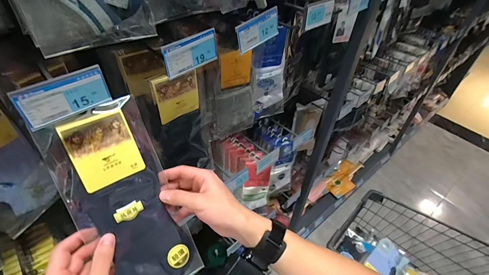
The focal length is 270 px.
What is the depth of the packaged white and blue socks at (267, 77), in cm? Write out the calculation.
Edge pixels: (279, 26), (273, 114)
Real size ≈ 21.5 cm
Size in the image = √((279 - 273)² + (114 - 26)²) = 88 px
Distance = focal length · real size / size in the image = 270 · 21.5 / 88 = 66.0 cm
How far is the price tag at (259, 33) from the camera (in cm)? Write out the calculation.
Edge pixels: (276, 6), (240, 54)
Real size ≈ 9.0 cm
Size in the image = √((276 - 240)² + (54 - 6)²) = 60 px
Distance = focal length · real size / size in the image = 270 · 9.0 / 60 = 40.5 cm
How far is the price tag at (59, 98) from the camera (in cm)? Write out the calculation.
Edge pixels: (19, 113), (104, 79)
Real size ≈ 9.4 cm
Size in the image = √((104 - 19)² + (113 - 79)²) = 92 px
Distance = focal length · real size / size in the image = 270 · 9.4 / 92 = 27.6 cm
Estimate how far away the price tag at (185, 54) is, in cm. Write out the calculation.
Edge pixels: (164, 63), (216, 44)
Real size ≈ 7.1 cm
Size in the image = √((216 - 164)² + (63 - 44)²) = 55 px
Distance = focal length · real size / size in the image = 270 · 7.1 / 55 = 34.9 cm
